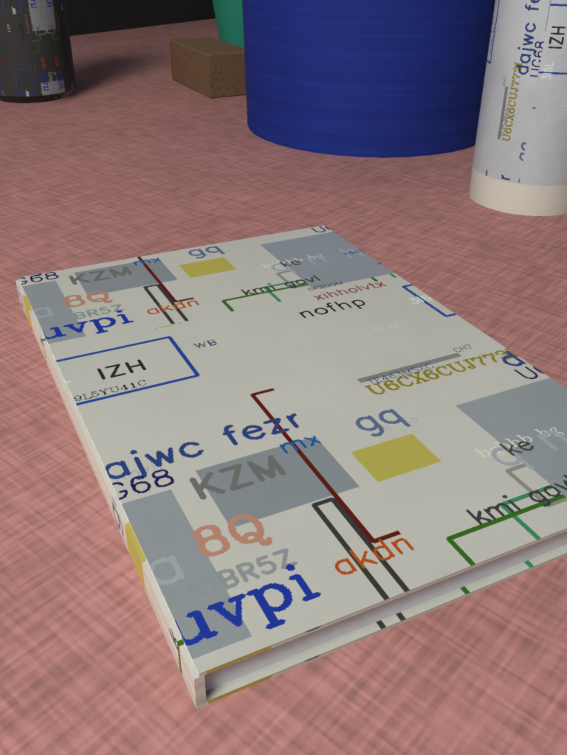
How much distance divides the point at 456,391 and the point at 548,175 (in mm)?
188

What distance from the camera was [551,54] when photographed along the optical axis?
1.076ft

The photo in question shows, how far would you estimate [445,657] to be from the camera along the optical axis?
149 mm

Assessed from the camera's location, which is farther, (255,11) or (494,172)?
(255,11)

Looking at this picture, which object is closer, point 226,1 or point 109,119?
point 109,119

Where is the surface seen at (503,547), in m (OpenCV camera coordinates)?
(0.047, 0.036, 0.162)

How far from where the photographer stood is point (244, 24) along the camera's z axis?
477 millimetres

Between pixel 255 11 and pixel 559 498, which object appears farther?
pixel 255 11

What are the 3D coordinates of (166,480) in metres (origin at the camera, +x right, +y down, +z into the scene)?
(-0.028, 0.024, 0.180)

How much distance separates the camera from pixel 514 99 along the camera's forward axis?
0.34 metres

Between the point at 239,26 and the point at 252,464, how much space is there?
1.903ft

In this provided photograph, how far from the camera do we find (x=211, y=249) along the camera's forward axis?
0.30 m

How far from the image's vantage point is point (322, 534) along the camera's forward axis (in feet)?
0.54

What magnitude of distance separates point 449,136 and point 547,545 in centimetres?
33.9

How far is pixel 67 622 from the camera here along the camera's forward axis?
0.16 meters

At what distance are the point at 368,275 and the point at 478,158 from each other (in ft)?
0.44

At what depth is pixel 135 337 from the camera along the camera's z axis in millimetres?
240

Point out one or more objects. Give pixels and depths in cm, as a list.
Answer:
- book (299, 444): 19.2 cm
